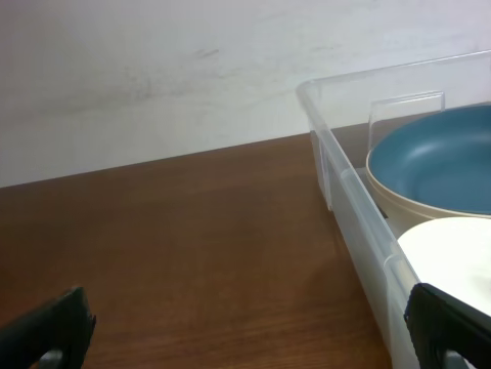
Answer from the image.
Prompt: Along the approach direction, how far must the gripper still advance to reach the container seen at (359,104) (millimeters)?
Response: 349mm

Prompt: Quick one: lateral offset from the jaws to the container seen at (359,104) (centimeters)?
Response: 13.4cm to the right

